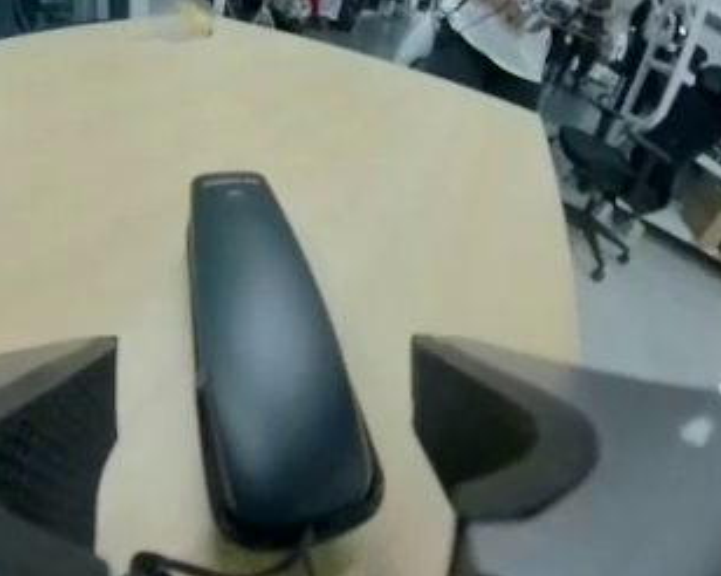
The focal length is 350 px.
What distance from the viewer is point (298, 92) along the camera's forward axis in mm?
427

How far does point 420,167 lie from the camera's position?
350 mm

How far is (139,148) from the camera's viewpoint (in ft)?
0.79

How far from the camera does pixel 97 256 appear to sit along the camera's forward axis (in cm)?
16.4

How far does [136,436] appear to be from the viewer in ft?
0.40

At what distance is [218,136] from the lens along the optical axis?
0.947ft

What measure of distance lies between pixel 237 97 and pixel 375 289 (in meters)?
0.32

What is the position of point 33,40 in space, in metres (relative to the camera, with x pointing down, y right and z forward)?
(-0.440, -0.618, 0.368)

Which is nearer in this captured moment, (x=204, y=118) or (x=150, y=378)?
(x=150, y=378)

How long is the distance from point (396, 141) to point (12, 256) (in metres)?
0.38

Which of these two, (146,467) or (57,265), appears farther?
(57,265)

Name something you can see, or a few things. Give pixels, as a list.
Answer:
- handset [270,357]

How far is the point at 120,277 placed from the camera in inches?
6.38

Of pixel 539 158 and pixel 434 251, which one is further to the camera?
pixel 539 158

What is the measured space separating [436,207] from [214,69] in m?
0.40

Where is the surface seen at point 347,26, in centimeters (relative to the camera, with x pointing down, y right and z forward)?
(-293.1, 0.1, 332.9)

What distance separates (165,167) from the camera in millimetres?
236

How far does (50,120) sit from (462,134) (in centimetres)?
50.6
